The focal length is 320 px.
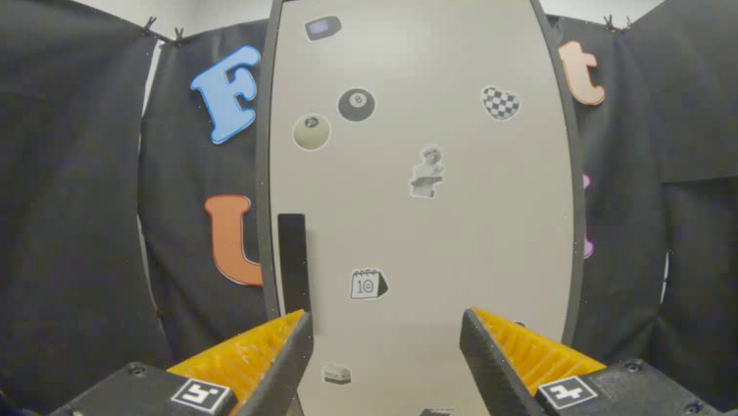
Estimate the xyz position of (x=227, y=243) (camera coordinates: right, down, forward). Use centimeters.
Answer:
(-48.6, 14.3, 102.7)

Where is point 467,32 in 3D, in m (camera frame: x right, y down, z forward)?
(0.123, -0.250, 0.332)

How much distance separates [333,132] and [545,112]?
25.0 cm

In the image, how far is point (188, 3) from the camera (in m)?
1.49

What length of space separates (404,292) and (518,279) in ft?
0.43

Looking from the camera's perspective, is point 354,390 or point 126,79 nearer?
point 354,390

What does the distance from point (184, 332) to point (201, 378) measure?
1302 millimetres

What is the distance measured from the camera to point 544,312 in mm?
323

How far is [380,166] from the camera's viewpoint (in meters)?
0.35

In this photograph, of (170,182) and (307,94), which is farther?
(170,182)

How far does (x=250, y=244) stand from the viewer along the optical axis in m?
1.02

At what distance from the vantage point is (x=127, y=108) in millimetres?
970

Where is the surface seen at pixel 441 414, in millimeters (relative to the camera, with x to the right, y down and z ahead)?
(98, 332, 351)

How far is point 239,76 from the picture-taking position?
3.332ft

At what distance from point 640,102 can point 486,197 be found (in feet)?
2.98

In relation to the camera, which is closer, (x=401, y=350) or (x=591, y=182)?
(x=401, y=350)

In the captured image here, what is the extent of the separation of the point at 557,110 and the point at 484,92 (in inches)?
3.67

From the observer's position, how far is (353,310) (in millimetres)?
354

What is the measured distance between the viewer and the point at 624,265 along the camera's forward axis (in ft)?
2.73

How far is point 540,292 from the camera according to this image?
12.74 inches

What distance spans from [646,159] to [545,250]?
813 millimetres
